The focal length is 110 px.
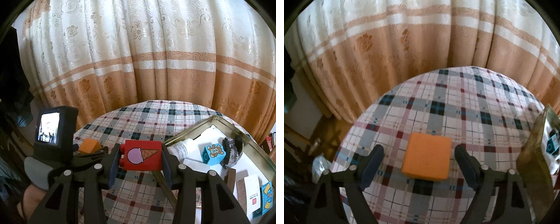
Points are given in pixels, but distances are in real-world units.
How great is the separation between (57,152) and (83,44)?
58.2 centimetres

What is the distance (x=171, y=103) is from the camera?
361 millimetres

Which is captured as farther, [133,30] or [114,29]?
[114,29]

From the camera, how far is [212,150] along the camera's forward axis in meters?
0.156

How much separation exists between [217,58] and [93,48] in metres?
0.507

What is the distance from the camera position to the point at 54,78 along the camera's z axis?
0.570 metres

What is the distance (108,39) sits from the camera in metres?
0.385

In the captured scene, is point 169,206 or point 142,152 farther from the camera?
point 169,206

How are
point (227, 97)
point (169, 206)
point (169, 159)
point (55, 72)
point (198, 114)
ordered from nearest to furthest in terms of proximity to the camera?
point (169, 159) < point (169, 206) < point (198, 114) < point (227, 97) < point (55, 72)

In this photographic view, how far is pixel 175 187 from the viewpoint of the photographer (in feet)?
0.202

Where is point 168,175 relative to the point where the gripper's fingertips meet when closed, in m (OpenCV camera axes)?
(0.022, 0.007, -0.057)

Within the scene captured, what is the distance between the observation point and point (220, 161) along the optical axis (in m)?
0.151

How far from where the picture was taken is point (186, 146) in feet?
0.574

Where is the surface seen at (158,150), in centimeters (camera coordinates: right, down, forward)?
(1.9, 3.1, 9.9)

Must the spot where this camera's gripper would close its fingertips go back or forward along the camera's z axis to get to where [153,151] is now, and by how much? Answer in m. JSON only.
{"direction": "back", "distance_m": 0.030}

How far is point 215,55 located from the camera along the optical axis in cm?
23.3

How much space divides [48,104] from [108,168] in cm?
100.7

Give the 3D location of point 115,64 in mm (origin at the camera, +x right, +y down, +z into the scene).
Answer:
(-115, -265, 460)

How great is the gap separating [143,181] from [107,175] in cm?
13.4

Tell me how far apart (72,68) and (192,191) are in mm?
640

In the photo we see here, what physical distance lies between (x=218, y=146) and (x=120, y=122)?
26.7 centimetres

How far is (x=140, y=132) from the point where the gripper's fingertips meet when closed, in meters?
0.150

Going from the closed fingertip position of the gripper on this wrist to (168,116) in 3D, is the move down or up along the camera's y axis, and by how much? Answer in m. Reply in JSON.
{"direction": "up", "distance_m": 0.042}

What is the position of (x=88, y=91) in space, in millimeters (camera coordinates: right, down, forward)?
(-300, -162, 555)

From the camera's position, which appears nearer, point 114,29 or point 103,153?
point 103,153

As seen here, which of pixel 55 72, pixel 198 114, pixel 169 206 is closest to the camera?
pixel 169 206

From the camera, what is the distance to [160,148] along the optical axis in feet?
0.329
